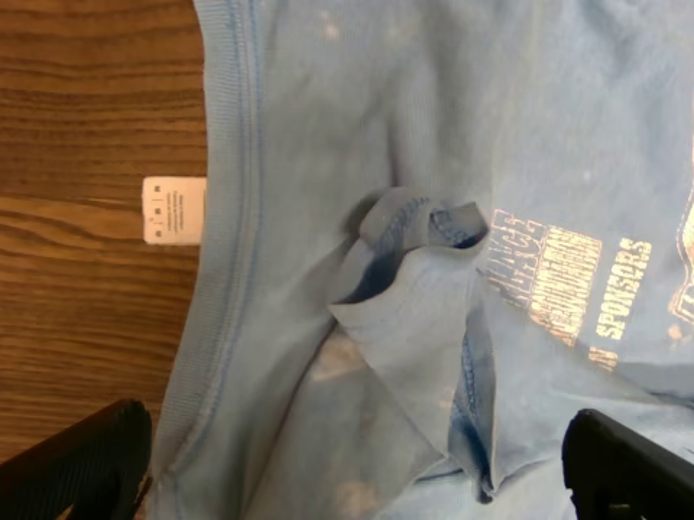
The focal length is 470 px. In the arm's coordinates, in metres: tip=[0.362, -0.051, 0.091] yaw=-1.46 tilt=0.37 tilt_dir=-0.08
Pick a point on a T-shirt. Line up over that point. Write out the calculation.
T-shirt: pixel (512, 250)
Going straight down, the gripper lands at: (343, 329)
Offset right in the image ≈ 0.070 m
Offset up in the image ≈ 0.028 m
Image right, in the arm's axes = (cos(yaw), sin(yaw)) = (cos(-1.46), sin(-1.46)) = (0.111, -0.994)
Image up, in the arm's axes = (-sin(yaw), cos(yaw)) = (0.994, 0.111)
Move = offset right × image right + offset up × image up = 0.070 × (0.111, -0.994) + 0.028 × (0.994, 0.111) = (0.036, -0.066) m
Target = tip + move = (0.362, -0.051) + (0.036, -0.066) = (0.398, -0.117) m
Length of the move = √(0.036² + (-0.066)²) = 0.075 m
Lined up already (within 0.02 m)? 0.075 ≥ 0.02, so no
